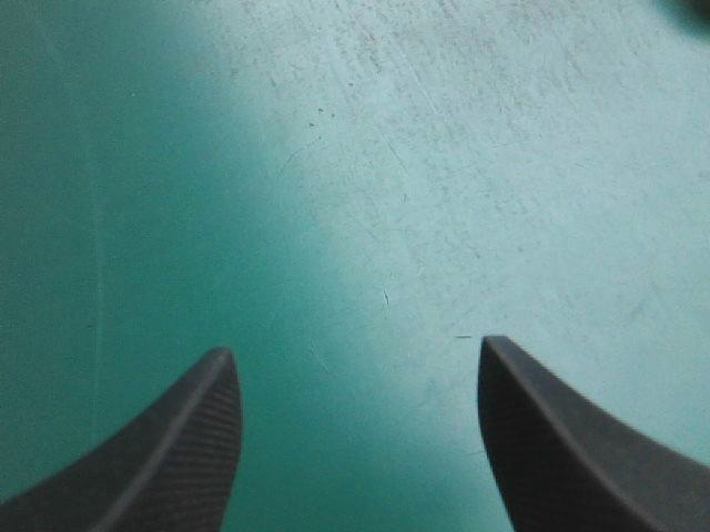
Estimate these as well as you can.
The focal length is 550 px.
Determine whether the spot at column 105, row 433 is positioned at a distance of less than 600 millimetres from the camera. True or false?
true
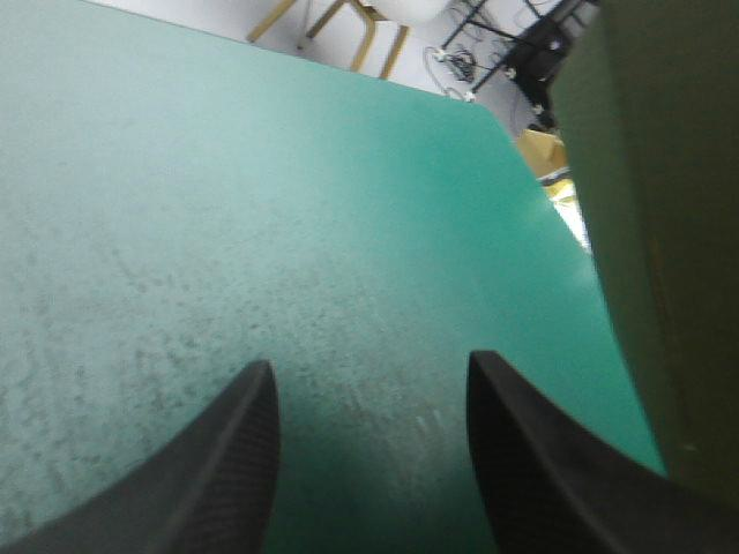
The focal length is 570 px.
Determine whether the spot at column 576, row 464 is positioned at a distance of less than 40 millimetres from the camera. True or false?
false
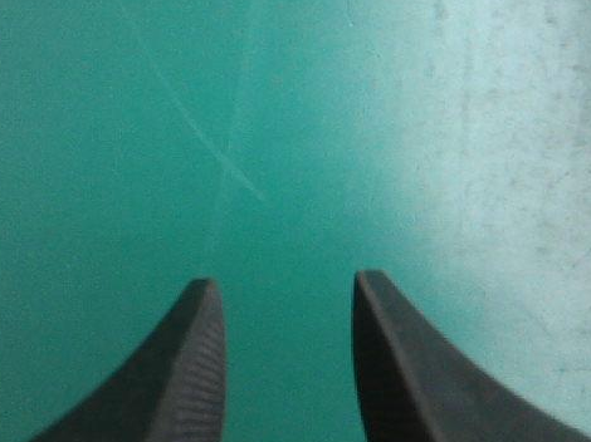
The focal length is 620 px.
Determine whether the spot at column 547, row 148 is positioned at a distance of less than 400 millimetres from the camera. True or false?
true
